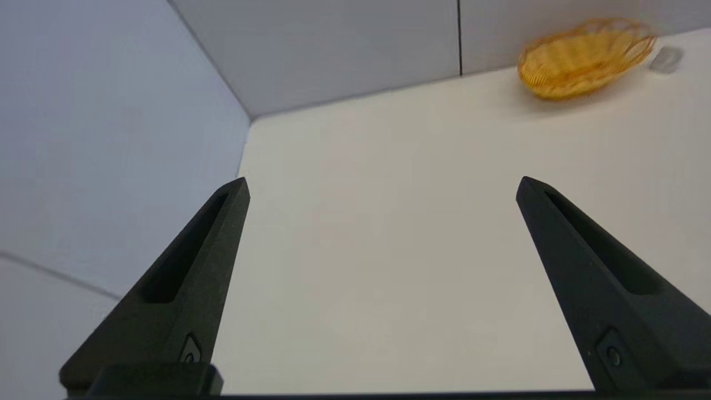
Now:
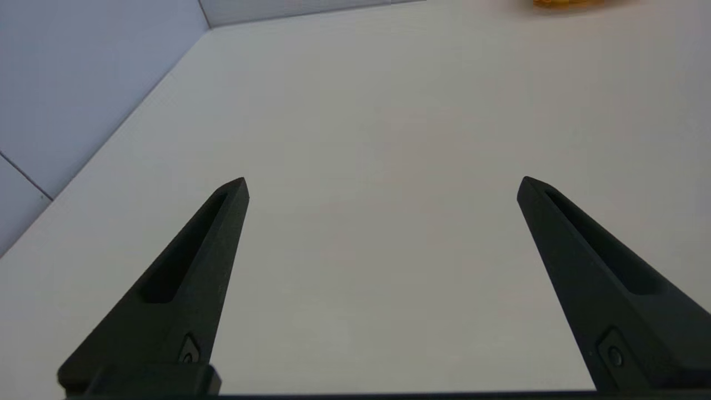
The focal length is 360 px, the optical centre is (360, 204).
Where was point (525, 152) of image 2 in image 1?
[526, 291]
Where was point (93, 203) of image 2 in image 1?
[231, 331]
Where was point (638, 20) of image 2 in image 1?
[627, 121]
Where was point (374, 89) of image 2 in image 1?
[410, 211]
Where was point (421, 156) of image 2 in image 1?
[452, 293]
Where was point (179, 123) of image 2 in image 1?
[265, 245]
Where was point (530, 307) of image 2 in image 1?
out of view
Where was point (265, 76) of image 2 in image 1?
[319, 188]
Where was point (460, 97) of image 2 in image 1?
[478, 224]
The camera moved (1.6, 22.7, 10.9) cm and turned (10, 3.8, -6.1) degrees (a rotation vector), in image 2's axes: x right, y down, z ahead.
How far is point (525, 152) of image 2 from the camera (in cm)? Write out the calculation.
Match in image 1: (526, 291)
Lens distortion: small
With the camera's turn undone = (526, 291) rotated by (-10, -3.8, 6.1) degrees = (494, 375)
Shift in y = 375 - 152 = 223 px
Pixels from centre = 375 - 204 = 171 px
Depth = (focal length * move down - pixels from centre * move ahead) / shift = (360 * 22.7 - 171 * 10.9) / 223 = (8172 - 1863.9) / 223 = 6308.1 / 223 = 28.3 cm
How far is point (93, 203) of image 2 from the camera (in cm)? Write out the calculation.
Match in image 1: (231, 331)
Lens distortion: small
With the camera's turn undone = (231, 331) rotated by (-10, -3.8, 6.1) degrees = (174, 394)
Shift in y = 394 - 203 = 191 px
Pixels from centre = 394 - 204 = 190 px
Depth = (focal length * move down - pixels from centre * move ahead) / shift = (360 * 22.7 - 190 * 10.9) / 191 = (8172 - 2071) / 191 = 6101 / 191 = 31.9 cm
